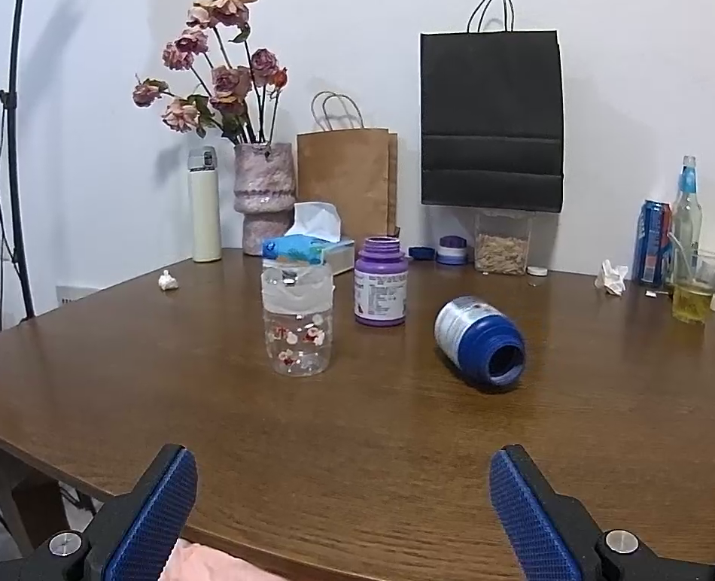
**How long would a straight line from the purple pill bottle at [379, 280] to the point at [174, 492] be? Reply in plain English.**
distance from the purple pill bottle at [379, 280] to the point at [174, 492] is roughly 43.9 cm

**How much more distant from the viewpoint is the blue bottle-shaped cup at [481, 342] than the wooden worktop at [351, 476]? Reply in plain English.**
The blue bottle-shaped cup at [481, 342] sits deeper in the scene than the wooden worktop at [351, 476], by 9.9 cm.

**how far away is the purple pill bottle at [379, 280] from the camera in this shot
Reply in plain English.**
Measured from the camera, the purple pill bottle at [379, 280] is 52.3 cm away.

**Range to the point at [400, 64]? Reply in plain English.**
The point at [400, 64] sits 86.0 cm from the camera.

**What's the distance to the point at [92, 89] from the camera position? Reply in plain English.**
The depth of the point at [92, 89] is 110.2 cm.

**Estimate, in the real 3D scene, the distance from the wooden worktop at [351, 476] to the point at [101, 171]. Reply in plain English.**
The wooden worktop at [351, 476] and the point at [101, 171] sit about 124.0 cm from each other.

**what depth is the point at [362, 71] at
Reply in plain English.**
The point at [362, 71] appears at a camera distance of 88.6 cm.

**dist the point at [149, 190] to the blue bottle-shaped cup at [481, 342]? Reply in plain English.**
Taking depth into account, the point at [149, 190] and the blue bottle-shaped cup at [481, 342] are 104.1 cm apart.

